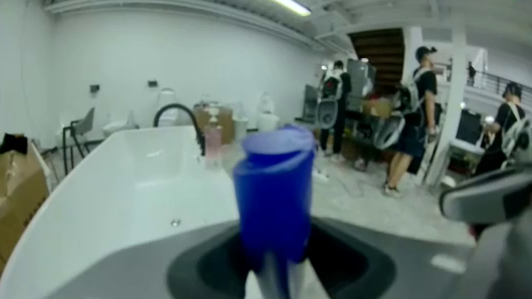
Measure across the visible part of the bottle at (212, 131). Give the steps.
True size: about 25.5 cm
Opposite edges: (212, 169), (213, 106)
Apparent size = sqrt((213 - 212)^2 + (169 - 106)^2) = 63 px
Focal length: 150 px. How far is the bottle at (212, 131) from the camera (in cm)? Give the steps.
Depth = focal length * true size / apparent size = 150 * 25.5 / 63 = 60.7 cm
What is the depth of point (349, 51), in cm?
388.8
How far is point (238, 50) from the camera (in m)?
2.88
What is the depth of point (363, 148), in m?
2.51
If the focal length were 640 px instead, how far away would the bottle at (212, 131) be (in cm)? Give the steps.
Depth = focal length * true size / apparent size = 640 * 25.5 / 63 = 259.0 cm
